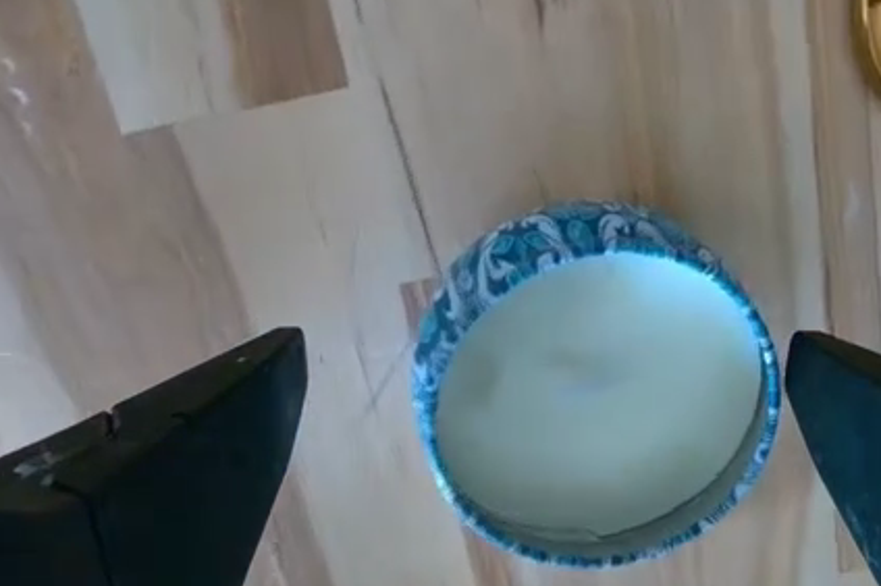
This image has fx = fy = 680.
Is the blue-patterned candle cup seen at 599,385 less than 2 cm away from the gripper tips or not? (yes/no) Yes.
